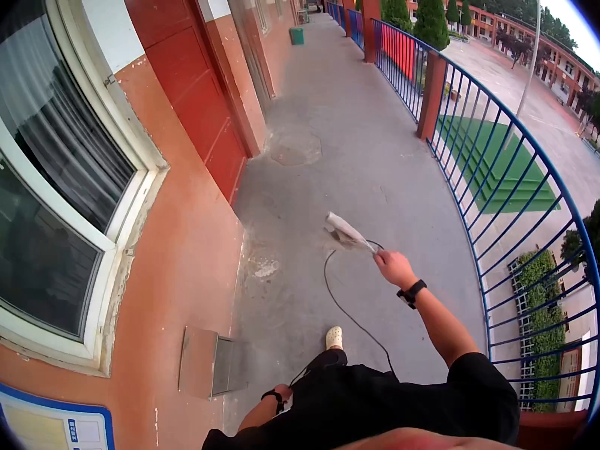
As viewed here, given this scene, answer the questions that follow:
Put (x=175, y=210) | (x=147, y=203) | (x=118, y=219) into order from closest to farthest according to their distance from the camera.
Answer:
1. (x=118, y=219)
2. (x=147, y=203)
3. (x=175, y=210)

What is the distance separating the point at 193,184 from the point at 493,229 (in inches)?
294.55

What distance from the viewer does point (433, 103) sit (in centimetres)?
172.4

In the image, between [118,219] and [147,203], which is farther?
[147,203]

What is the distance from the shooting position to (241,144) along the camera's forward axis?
2.09 meters

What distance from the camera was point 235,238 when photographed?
167.9cm

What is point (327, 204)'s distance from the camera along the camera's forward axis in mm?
1825

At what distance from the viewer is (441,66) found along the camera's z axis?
4.599 feet

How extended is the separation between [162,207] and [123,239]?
24.6 centimetres

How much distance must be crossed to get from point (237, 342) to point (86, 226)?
3.249 feet

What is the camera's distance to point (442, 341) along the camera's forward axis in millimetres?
383

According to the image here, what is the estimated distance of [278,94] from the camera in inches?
111.01

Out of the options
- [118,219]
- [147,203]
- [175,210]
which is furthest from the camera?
[175,210]

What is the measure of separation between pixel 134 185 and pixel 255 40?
2380 mm

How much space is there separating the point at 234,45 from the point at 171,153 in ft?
4.55

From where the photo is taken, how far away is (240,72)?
1689 millimetres

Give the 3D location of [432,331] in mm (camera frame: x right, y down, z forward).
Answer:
(301, 241, 420)

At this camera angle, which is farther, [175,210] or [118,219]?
[175,210]

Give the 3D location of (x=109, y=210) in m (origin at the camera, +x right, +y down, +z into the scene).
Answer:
(-0.845, -0.063, 0.766)

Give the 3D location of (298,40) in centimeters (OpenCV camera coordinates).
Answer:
(-1.8, -426.9, 406.4)

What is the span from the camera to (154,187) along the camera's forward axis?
881 millimetres

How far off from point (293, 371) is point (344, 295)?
2.038 feet
